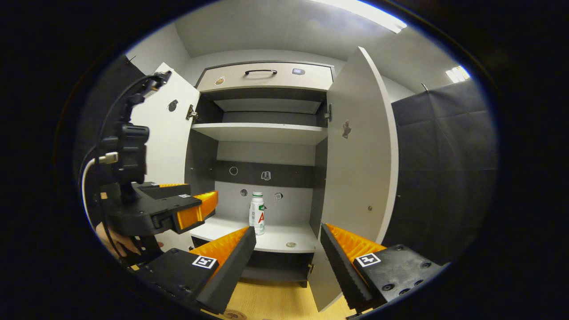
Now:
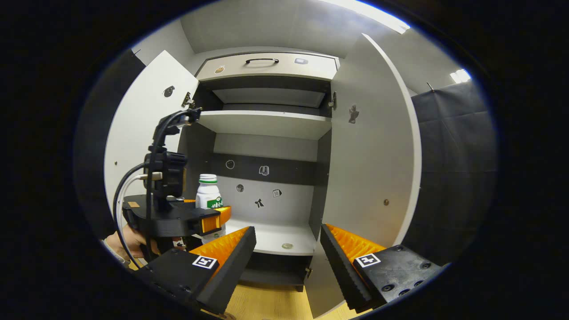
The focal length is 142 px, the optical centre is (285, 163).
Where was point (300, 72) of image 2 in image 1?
[297, 84]
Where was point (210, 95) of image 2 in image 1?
[211, 105]
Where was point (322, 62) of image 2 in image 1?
[318, 72]
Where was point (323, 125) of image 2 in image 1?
[320, 133]
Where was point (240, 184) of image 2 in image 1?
[243, 189]
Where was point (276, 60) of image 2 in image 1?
[274, 71]
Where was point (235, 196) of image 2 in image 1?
[239, 200]
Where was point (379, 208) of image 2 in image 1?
[365, 212]
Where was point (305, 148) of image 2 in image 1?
[303, 153]
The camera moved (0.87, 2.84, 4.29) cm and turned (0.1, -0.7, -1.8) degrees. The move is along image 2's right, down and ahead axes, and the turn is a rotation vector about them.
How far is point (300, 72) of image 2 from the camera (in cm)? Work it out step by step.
Same point in image 1: (297, 84)
Lens distortion: too large to triangulate
Depth by eye ≈ 36.0 cm
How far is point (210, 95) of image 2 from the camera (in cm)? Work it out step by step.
Same point in image 1: (211, 105)
Lens distortion: too large to triangulate
Depth by eye ≈ 47.6 cm
